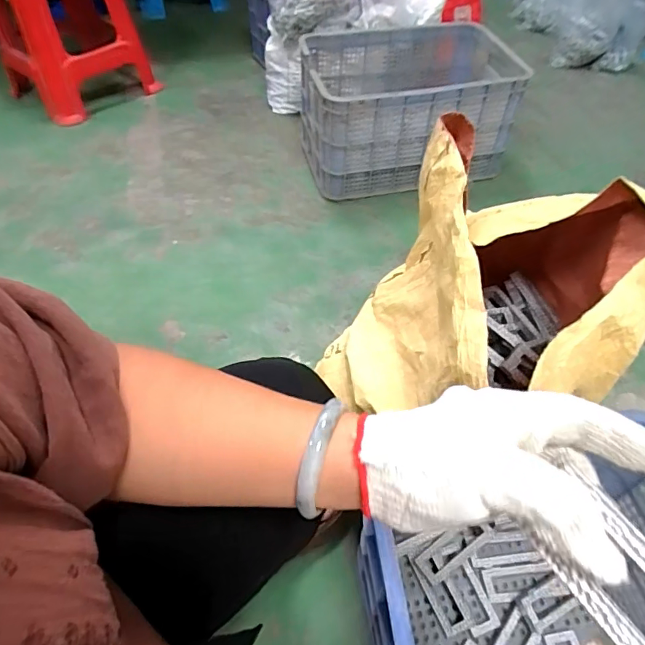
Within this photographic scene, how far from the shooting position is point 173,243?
3.761ft

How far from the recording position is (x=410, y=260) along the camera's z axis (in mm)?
623

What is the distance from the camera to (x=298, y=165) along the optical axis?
1366 millimetres

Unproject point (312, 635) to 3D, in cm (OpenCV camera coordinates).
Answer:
(-1.4, 42.0, 64.5)

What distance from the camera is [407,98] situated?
3.542 ft

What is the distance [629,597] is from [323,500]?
0.184 m

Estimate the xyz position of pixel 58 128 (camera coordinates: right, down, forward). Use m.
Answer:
(-0.840, -0.616, 1.530)

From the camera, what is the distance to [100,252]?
1.134 meters

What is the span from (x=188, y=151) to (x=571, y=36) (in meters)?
1.517

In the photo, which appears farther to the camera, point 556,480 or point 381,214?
point 381,214

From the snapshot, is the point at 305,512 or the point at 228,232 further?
the point at 228,232

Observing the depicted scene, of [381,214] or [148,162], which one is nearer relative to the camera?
[381,214]

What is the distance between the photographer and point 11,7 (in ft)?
4.328

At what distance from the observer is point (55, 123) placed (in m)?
1.554

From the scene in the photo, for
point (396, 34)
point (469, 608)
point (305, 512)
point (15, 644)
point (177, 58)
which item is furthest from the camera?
point (177, 58)

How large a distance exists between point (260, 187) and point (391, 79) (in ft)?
1.639

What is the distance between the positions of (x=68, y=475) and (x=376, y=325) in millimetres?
455

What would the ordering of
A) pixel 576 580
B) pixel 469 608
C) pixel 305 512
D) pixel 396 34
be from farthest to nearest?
pixel 396 34
pixel 469 608
pixel 305 512
pixel 576 580

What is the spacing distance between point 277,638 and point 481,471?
1.872ft

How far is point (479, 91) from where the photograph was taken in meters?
1.131

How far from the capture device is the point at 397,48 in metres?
1.340

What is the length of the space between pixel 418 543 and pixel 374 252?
0.621m

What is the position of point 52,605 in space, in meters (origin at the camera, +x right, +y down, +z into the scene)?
(-0.099, 0.104, 0.177)
